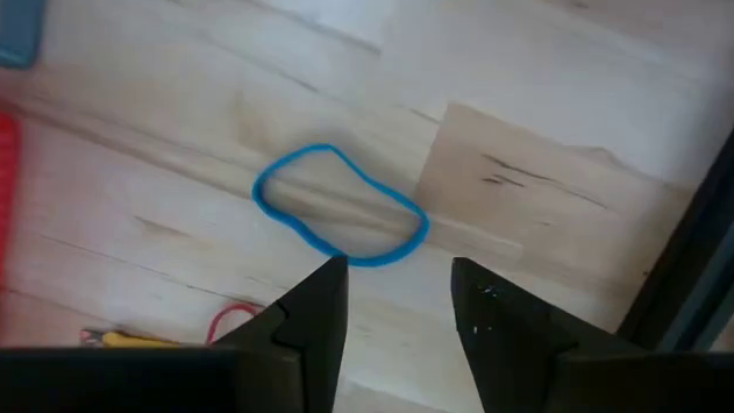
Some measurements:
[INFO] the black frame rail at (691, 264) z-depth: 5.8 inches
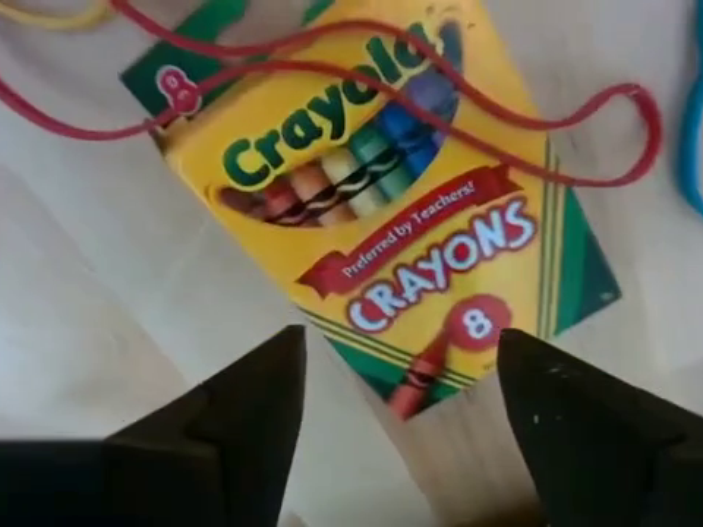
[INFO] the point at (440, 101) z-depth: 3.9 inches
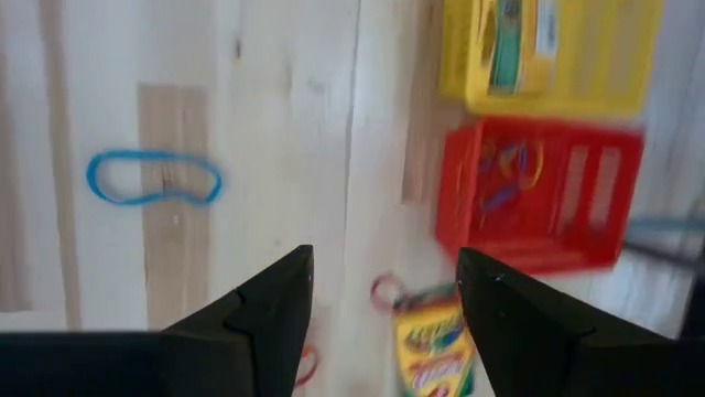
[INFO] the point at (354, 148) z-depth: 10.1 inches
